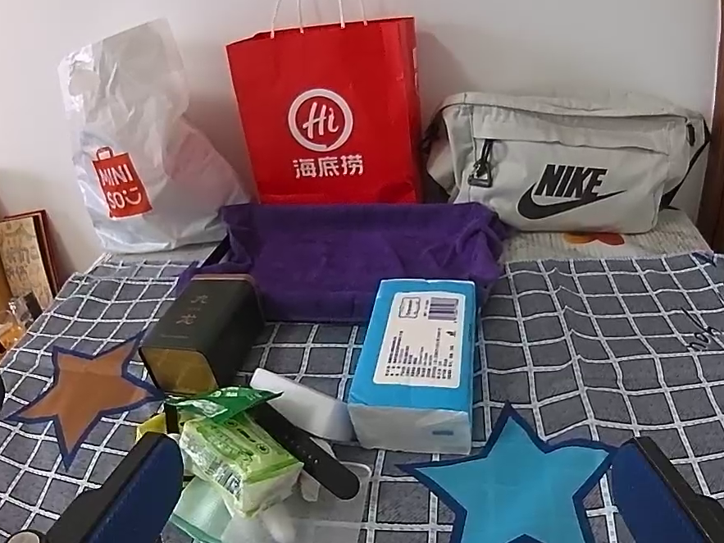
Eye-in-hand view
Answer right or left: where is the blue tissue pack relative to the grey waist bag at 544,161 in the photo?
left
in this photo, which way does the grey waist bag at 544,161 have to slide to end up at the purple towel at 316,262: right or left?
left
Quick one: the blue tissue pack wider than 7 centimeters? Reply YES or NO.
YES.
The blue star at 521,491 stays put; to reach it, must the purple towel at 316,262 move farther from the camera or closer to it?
closer
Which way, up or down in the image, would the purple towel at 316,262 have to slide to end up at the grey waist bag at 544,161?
up
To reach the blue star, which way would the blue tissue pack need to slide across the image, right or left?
right
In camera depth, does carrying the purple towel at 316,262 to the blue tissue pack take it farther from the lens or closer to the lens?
closer
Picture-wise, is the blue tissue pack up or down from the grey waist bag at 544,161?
down
